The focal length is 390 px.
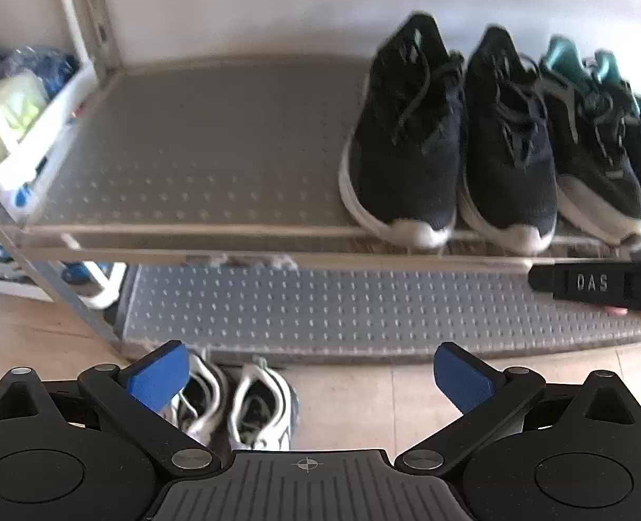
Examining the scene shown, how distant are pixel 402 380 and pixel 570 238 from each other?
0.33m

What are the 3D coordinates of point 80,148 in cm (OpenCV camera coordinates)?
(-25.8, -12.1, 35.2)

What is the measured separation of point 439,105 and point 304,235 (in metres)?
0.15

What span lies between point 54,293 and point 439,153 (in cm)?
39.9

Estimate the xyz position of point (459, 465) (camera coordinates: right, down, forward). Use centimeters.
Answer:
(2.6, 3.7, 6.1)

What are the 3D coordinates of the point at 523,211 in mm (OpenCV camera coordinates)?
(154, -37, 268)

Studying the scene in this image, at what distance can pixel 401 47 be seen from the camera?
308 mm

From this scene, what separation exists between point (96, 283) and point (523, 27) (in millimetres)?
697

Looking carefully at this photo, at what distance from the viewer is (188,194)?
1.029ft

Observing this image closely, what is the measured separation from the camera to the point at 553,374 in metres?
0.54

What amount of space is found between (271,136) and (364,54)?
0.21 m

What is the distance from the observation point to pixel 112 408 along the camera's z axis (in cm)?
7.3

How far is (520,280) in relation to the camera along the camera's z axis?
0.58m

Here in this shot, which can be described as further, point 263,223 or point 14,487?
point 263,223

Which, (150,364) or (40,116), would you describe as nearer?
(150,364)

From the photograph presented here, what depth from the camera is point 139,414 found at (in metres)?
0.07

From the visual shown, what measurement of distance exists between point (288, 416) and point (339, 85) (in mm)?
390

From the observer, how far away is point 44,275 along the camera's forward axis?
32.6 centimetres

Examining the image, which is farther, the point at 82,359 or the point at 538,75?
the point at 82,359

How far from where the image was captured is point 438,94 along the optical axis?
294mm

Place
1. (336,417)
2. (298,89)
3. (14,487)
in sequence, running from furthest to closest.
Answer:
(336,417) → (298,89) → (14,487)

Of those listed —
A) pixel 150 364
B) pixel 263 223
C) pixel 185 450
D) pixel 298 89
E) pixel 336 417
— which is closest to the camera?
pixel 185 450

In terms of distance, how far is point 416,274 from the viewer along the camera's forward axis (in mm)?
582
